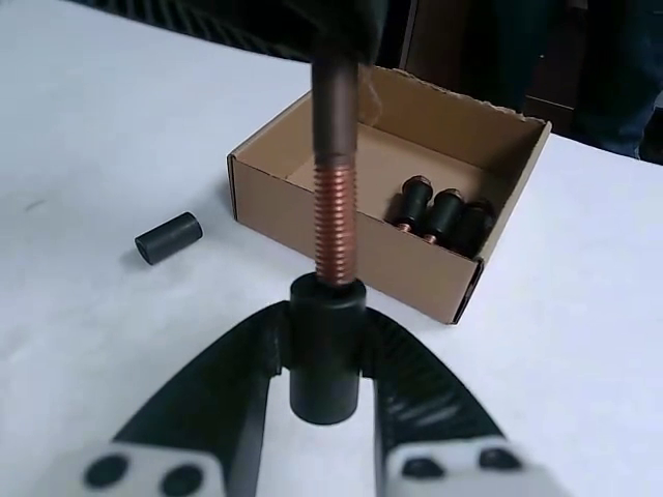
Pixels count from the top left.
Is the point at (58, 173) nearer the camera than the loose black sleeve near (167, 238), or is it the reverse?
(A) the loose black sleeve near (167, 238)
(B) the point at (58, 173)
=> A
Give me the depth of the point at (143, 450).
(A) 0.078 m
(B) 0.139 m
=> A
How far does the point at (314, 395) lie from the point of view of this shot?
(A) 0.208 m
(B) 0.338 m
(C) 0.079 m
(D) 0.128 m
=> D
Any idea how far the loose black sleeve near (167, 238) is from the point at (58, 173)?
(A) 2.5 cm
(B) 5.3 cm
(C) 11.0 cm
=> C
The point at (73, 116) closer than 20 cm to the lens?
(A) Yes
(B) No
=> B
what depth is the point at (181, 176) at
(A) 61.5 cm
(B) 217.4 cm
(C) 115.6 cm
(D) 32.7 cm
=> D
